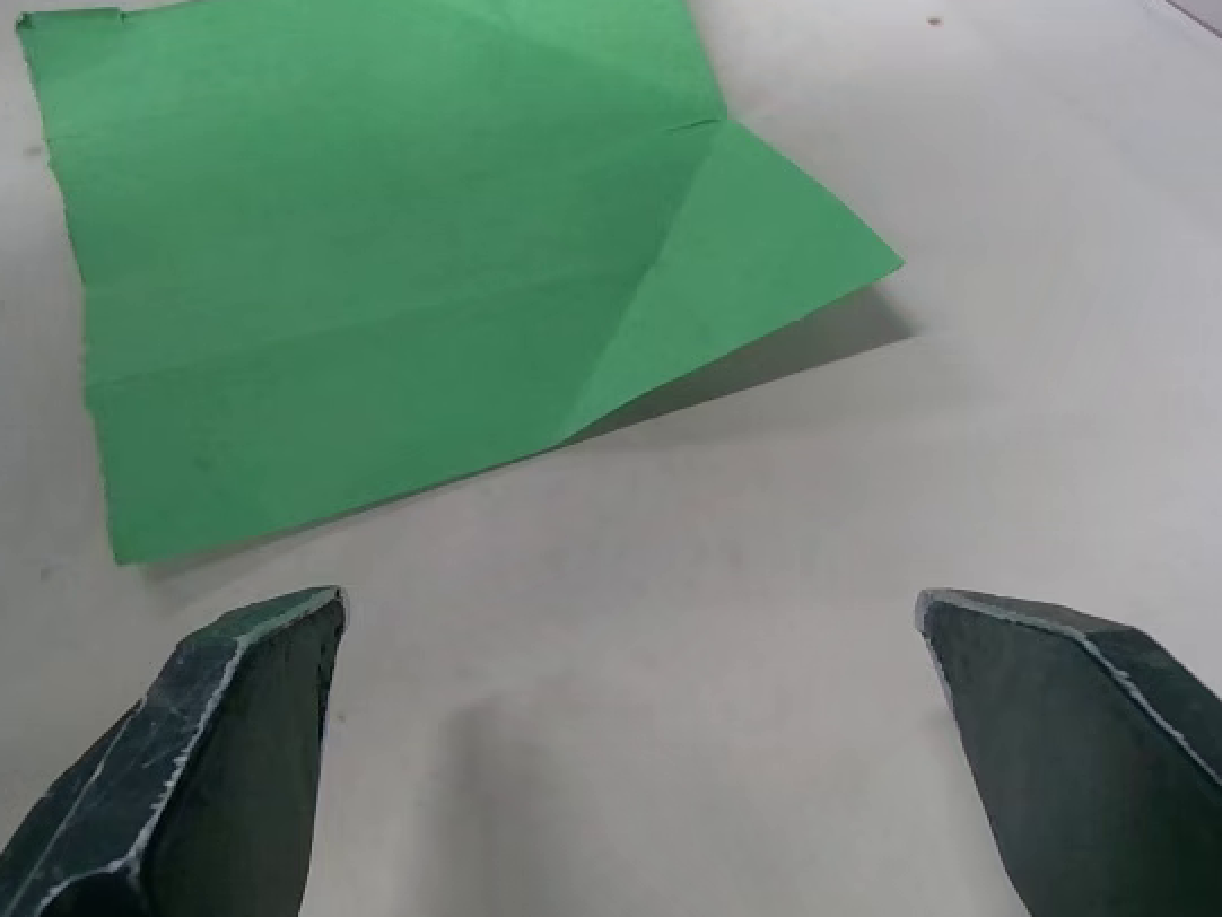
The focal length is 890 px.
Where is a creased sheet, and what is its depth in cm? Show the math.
Position in the image: (403, 224)
Edges: (84, 293), (791, 162)
Size in pixels = √((791 − 84)² + (293 − 162)²) = 719 px
Actual size ≈ 15.1 cm
Depth = focal length × actual size / size in pixels = 890 × 15.1 / 719 = 18.7 cm
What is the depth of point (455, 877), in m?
0.120
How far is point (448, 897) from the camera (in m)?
0.118
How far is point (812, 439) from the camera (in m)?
0.156
